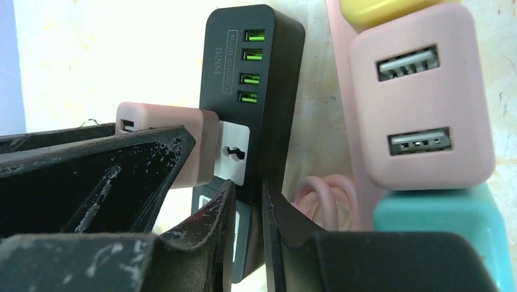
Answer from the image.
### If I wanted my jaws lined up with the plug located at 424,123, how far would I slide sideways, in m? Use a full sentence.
To line the gripper up with the plug located at 424,123, it needs to move 0.040 metres to the right.

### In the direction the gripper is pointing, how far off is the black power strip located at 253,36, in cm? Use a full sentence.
The along-axis distance from the fingertips to the black power strip located at 253,36 works out to 4.8 centimetres.

